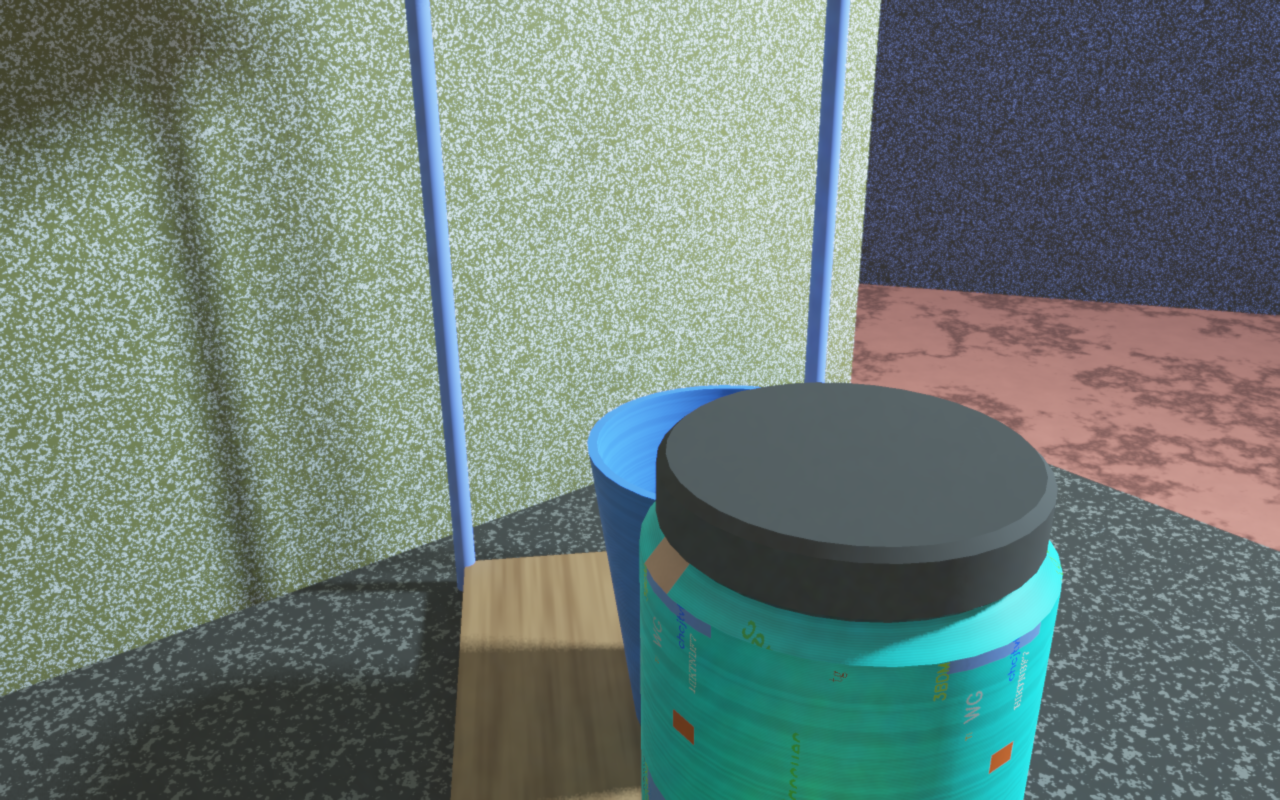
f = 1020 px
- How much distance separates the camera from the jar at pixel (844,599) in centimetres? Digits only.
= 17.0
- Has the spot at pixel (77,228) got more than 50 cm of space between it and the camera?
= No
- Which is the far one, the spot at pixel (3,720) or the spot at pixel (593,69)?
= spot at pixel (593,69)
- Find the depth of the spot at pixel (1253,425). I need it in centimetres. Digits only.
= 212.0
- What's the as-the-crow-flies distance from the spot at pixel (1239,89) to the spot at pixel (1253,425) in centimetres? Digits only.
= 102.3
